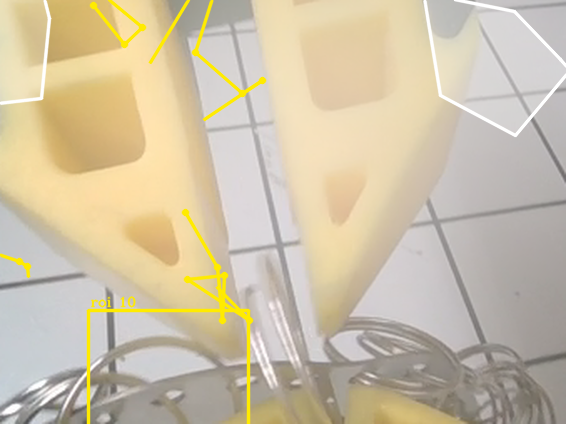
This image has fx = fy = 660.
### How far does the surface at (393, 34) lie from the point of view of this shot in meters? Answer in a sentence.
The distance between the lens and the surface at (393, 34) is 0.076 metres.

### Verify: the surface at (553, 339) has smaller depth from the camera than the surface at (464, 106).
yes

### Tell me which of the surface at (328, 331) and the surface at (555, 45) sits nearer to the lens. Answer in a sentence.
In this photo, of the surface at (328, 331) and the surface at (555, 45), the one closer to the camera is the surface at (328, 331).

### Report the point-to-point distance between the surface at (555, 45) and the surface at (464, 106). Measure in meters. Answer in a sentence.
In the real scene, the surface at (555, 45) and the surface at (464, 106) are separated by 0.112 metres, point to point.

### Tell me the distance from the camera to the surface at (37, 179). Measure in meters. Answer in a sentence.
In camera coordinates, the surface at (37, 179) has a depth of 0.076 metres.

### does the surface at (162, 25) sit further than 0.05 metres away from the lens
yes

